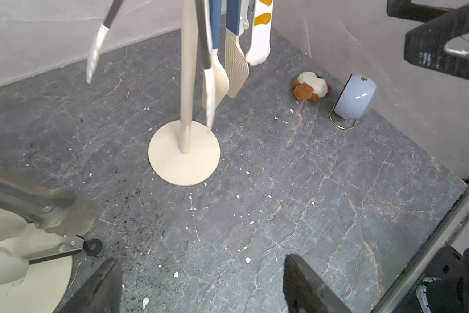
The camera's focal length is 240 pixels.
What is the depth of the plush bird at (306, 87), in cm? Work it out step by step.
Actual size: about 7.3 cm
Edge pixels: (295, 80), (323, 97)
Apparent size = sqrt((323 - 295)^2 + (97 - 80)^2) = 33 px
Depth = focal length * actual size / apparent size = 240 * 7.3 / 33 = 53.1 cm
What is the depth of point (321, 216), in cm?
42.9
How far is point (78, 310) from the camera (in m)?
0.07
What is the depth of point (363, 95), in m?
0.48
